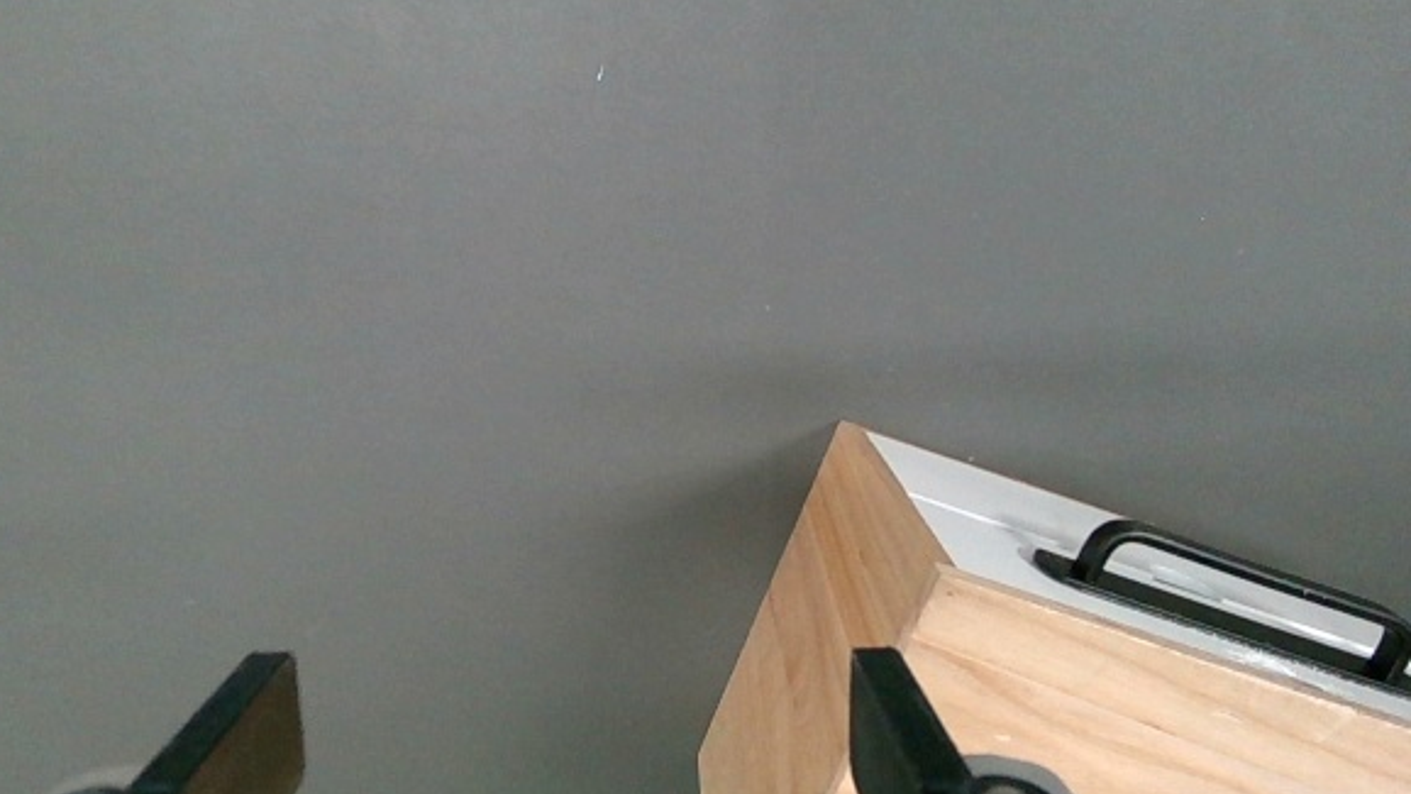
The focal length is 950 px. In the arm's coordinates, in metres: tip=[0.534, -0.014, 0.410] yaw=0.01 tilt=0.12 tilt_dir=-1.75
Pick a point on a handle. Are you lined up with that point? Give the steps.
Handle: at (1114, 533)
Going straight down, the gripper lands at: (635, 318)
Gap right in the image ≈ 0.226 m
Gap up in the image ≈ -0.082 m
Image right, in the arm's axes = (cos(yaw), sin(yaw)) = (cos(0.01), sin(0.01)) = (1.000, 0.010)
Image up, in the arm's axes = (-sin(yaw), cos(yaw)) = (-0.010, 1.000)
Move = gap right × image right + gap up × image up = 0.226 × (1.000, 0.010) + (-0.082) × (-0.010, 1.000) = (0.227, -0.080) m
Goal = tip + move = (0.534, -0.014) + (0.227, -0.080) = (0.761, -0.094) m
Length of the move = √(0.227² + (-0.080)²) = 0.241 m
Lined up (within 0.02 m)? 0.241 ≥ 0.02, so no
